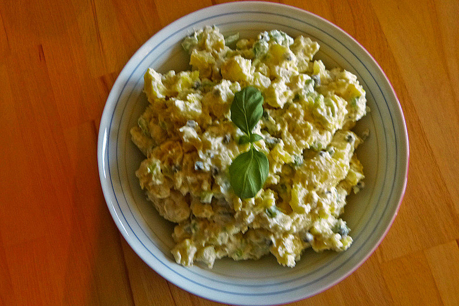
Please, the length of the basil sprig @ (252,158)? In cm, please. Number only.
7.5

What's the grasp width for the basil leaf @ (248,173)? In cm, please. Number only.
2.6

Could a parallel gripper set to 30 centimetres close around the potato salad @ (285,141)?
Yes.

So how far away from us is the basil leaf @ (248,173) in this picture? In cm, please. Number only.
30.3

